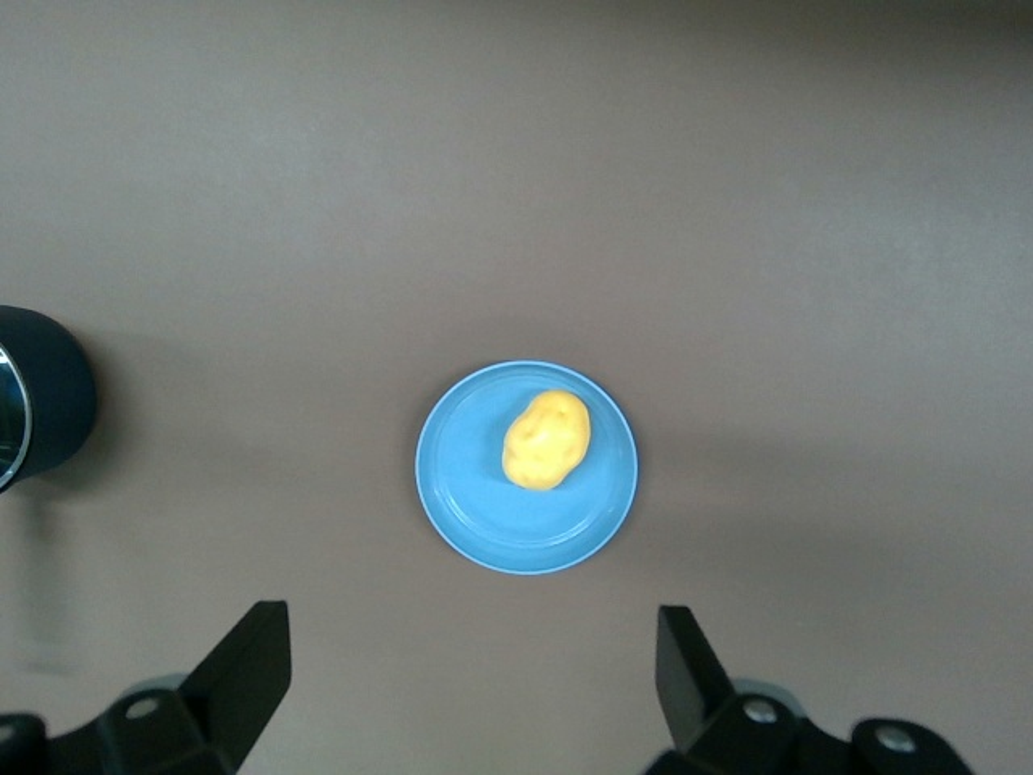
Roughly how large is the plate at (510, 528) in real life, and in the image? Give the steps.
True size: about 19.7 cm
Opposite edges: (417, 467), (636, 467)
Size in pixels = 636 - 417 = 219 px
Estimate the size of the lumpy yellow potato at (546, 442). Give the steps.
True size: about 9.3 cm
Opposite edges: (512, 482), (582, 401)
Size in pixels = sqrt((582 - 512)^2 + (482 - 401)^2) = 107 px
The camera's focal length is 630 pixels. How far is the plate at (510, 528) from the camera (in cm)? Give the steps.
Distance = focal length * true size / size in pixels = 630 * 19.7 / 219 = 56.7 cm
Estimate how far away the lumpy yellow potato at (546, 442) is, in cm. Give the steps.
Distance = focal length * true size / size in pixels = 630 * 9.3 / 107 = 54.8 cm
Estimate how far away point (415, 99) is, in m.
0.531
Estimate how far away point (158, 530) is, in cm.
60.4
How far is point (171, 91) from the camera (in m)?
0.536
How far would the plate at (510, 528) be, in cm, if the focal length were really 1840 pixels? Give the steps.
Distance = focal length * true size / size in pixels = 1840 * 19.7 / 219 = 165.5 cm
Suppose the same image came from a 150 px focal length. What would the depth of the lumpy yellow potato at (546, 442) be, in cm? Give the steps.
Distance = focal length * true size / size in pixels = 150 * 9.3 / 107 = 13.0 cm
